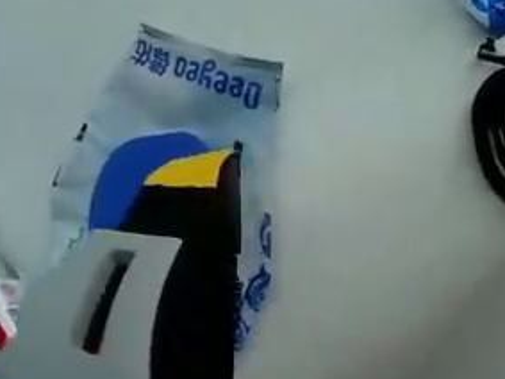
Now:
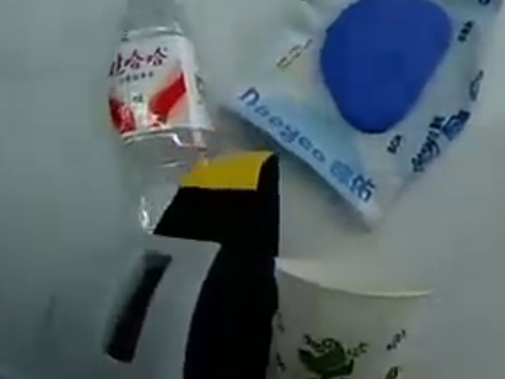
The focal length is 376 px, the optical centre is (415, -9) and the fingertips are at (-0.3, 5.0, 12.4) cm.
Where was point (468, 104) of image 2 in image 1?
[264, 261]
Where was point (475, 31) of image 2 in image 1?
[247, 154]
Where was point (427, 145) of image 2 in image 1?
[235, 324]
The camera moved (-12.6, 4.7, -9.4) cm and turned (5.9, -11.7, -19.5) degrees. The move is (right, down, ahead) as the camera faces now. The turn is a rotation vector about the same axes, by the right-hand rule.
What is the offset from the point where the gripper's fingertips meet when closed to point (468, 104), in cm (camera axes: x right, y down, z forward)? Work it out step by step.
Match in image 1: (264, 261)
Lens distortion: too large to triangulate
Depth: about 24.2 cm
Right of the camera: about 3.6 cm
Down from the camera: about 7.6 cm
Offset = (right, down, depth) - fingertips = (3.6, 7.6, 24.2) - (-0.3, 5.0, 12.4) = (3.9, 2.6, 11.8) cm
Between the fingers? no
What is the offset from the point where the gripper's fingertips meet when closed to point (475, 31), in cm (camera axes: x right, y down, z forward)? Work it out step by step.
Match in image 1: (247, 154)
Lens distortion: too large to triangulate
Depth: about 28.2 cm
Right of the camera = (x - centre x) * depth / focal length = (475 - 415) * 28.2 / 376 = 4.5 cm
Down from the camera = (y - centre y) * depth / focal length = (31 - (-9)) * 28.2 / 376 = 3.0 cm
Offset = (right, down, depth) - fingertips = (4.5, 3.0, 28.2) - (-0.3, 5.0, 12.4) = (4.8, -2.0, 15.8) cm
Between the fingers? no
